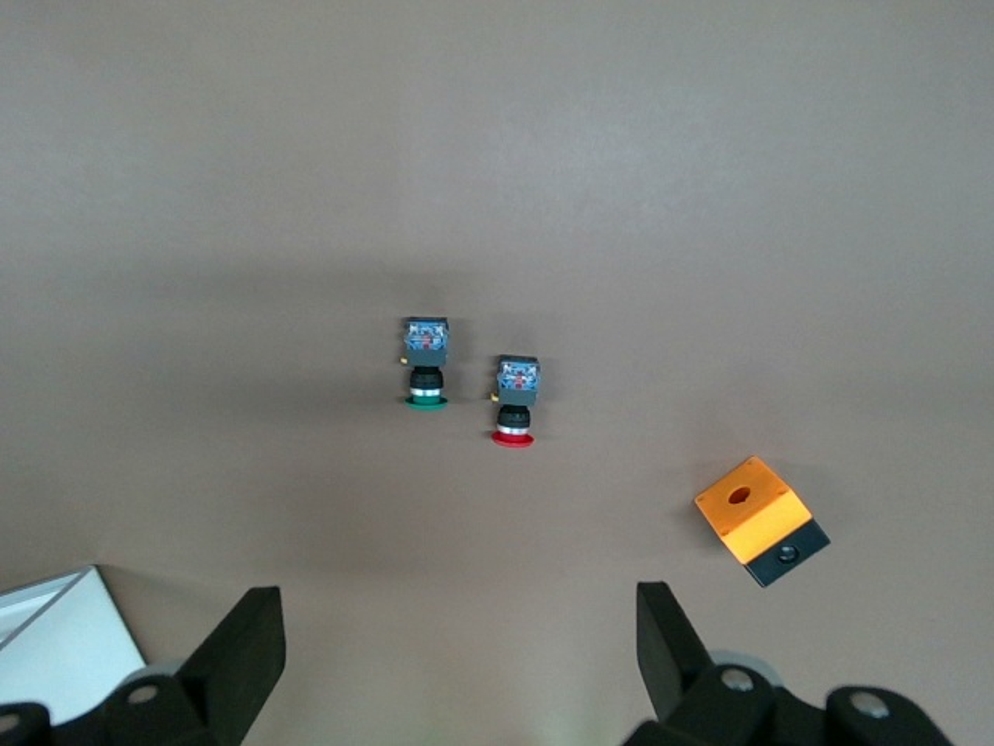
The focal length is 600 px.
From the hand's current position, the red button at [514, 401] is to the right.
The green button at [426, 364] lies at roughly fifty-two centimetres from the camera.
The alignment correction needed for the green button at [426, 364] in the tool frame is five centimetres to the left and three centimetres up.
The forward offset of the orange block at [758, 518] from the gripper's fingertips along the gripper's pointing direction is thirty-three centimetres.
